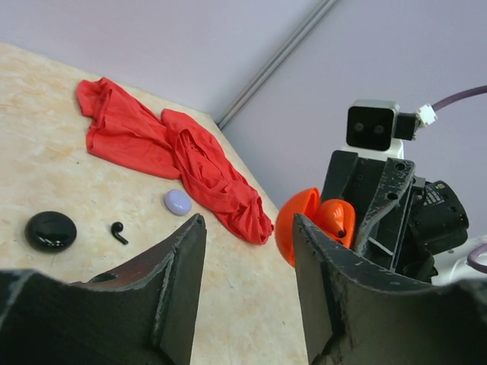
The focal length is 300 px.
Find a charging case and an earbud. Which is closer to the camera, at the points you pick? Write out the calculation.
Charging case: pixel (50, 230), depth ≈ 30.9 cm
Earbud: pixel (118, 232), depth ≈ 38.8 cm
Depths: 30.9 < 38.8
Answer: charging case
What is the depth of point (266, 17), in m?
0.771
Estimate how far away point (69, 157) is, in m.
0.425
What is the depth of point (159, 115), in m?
0.712
